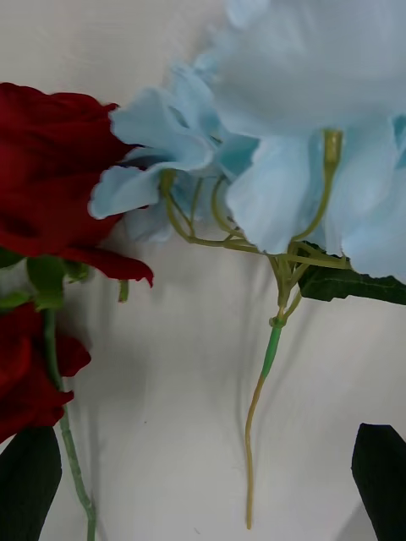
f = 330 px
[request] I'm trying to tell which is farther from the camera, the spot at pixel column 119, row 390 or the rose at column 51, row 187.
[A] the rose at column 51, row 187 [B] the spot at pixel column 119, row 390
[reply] [B]
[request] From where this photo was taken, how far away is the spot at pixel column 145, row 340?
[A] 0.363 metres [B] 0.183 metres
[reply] [B]
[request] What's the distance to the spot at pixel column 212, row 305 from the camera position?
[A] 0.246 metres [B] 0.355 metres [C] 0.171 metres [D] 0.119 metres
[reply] [C]
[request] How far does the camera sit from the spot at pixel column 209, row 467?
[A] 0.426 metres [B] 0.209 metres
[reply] [B]
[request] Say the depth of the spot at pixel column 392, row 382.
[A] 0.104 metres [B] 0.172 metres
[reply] [B]
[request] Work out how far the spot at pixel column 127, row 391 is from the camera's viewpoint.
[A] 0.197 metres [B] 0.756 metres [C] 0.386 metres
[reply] [A]
